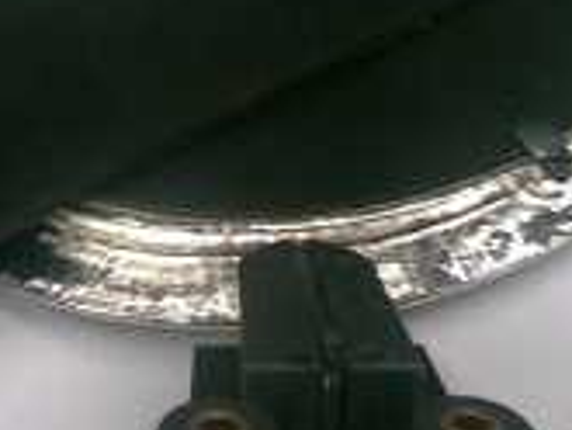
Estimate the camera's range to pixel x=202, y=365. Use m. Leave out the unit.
0.080
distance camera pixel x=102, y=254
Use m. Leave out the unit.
0.095
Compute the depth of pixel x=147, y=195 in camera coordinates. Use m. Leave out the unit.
0.098
